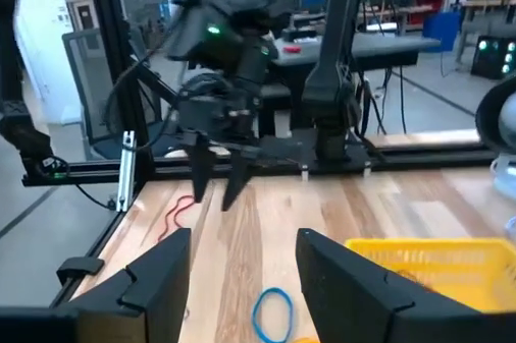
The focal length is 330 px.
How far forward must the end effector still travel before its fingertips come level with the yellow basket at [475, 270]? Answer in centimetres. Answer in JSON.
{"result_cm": 18.9}
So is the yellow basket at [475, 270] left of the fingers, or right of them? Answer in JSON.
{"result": "right"}
